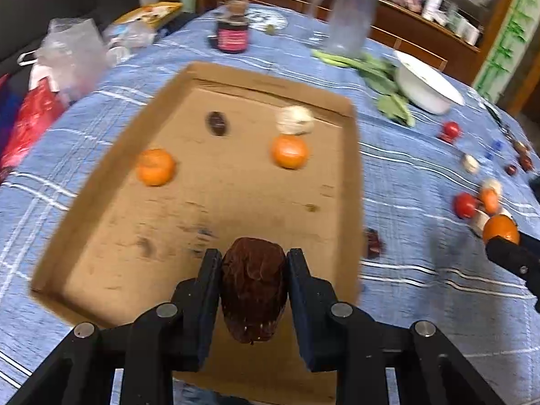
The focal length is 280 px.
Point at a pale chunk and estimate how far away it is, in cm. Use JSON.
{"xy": [294, 118], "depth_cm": 27.9}
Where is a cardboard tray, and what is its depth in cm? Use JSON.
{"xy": [351, 168], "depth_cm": 25.4}
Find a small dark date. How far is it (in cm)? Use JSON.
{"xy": [216, 123], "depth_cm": 27.3}
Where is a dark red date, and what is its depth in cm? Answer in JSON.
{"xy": [253, 294], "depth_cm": 9.8}
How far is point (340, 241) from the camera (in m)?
0.22
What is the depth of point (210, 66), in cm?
31.1
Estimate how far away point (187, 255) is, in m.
0.20
